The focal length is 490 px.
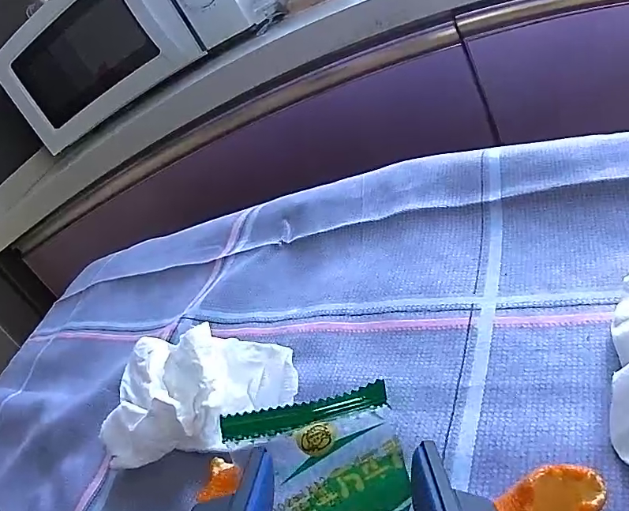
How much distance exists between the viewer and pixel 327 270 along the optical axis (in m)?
0.239

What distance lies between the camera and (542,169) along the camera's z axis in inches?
8.16

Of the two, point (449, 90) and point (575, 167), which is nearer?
point (575, 167)

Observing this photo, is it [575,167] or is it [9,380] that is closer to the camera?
[575,167]

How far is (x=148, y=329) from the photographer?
0.931 feet

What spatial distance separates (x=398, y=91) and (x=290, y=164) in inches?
6.02

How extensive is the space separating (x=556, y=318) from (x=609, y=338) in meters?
0.022

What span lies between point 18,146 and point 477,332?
0.926 meters

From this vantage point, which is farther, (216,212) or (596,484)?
(216,212)

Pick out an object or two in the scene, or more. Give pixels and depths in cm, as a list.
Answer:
- microwave (99, 47): 69.4 cm

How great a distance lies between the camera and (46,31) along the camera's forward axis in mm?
676

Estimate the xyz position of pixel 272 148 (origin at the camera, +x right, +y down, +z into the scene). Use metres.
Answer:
(-0.049, -0.126, 0.557)

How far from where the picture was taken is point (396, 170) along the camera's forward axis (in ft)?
0.865

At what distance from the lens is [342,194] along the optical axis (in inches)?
10.87

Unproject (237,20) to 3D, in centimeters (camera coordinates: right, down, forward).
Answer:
(-11.8, -36.1, 67.2)

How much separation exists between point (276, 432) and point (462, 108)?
45.5 cm

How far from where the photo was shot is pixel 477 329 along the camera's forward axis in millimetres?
167

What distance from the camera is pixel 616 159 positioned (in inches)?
7.37
